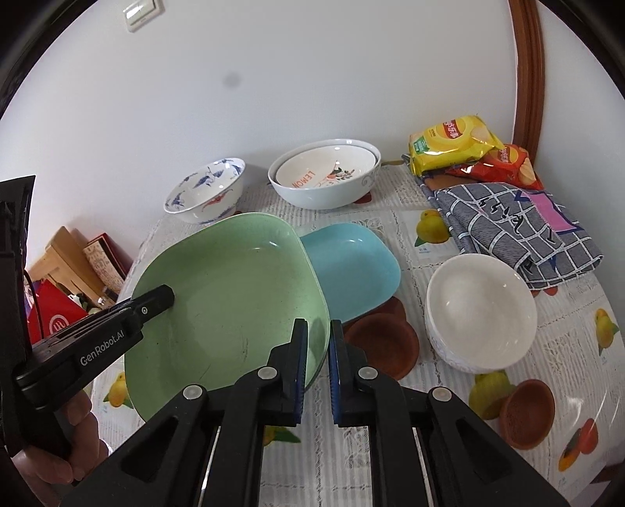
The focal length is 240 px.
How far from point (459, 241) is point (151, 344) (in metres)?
0.361

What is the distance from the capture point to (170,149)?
440 millimetres

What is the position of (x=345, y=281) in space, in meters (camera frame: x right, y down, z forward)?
(0.034, 0.019, 0.292)

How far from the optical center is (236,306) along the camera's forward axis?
6.38 inches

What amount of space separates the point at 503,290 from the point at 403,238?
0.161 metres

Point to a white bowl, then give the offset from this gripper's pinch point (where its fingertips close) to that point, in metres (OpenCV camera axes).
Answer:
(480, 312), offset (0.175, 0.014, 0.084)

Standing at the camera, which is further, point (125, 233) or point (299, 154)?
point (125, 233)

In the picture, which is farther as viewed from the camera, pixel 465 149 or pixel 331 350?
pixel 465 149

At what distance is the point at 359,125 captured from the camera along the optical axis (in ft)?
1.433

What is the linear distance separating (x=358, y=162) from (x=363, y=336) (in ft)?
1.090

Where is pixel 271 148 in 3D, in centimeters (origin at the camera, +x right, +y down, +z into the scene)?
(-9.9, -25.3, 46.9)

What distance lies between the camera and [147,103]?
0.345 metres

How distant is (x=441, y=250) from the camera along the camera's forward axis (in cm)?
29.8

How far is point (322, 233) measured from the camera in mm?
329

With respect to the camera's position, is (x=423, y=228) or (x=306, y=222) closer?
(x=423, y=228)

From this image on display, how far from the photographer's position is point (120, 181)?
0.471 m

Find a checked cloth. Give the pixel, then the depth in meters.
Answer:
(508, 222), 0.264 meters

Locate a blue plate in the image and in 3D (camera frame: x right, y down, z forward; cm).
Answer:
(352,265), at (4.4, 0.0, 30.3)

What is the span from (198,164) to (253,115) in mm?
175

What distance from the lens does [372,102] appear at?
0.398m
